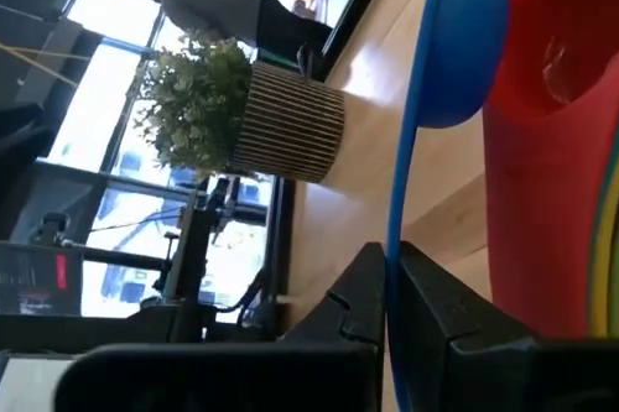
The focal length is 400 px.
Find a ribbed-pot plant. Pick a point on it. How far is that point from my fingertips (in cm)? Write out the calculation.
Where the fingertips would meet: pixel (390, 258), depth ≈ 10.9 cm
Ribbed-pot plant: pixel (238, 119), depth ≈ 44.2 cm
Forward = object depth - fingertip depth = 44.2 - 10.9 = 33.3 cm
Right of the fingertips ≈ -13.6 cm
Down from the fingertips ≈ -9.7 cm
Straight-line distance = √(forward² + right² + down²) = √(33.3² + (-13.6)² + (-9.7)²) = 37.3 cm
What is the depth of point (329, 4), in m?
4.501
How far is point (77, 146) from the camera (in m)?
3.399
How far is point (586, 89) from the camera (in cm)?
12.5
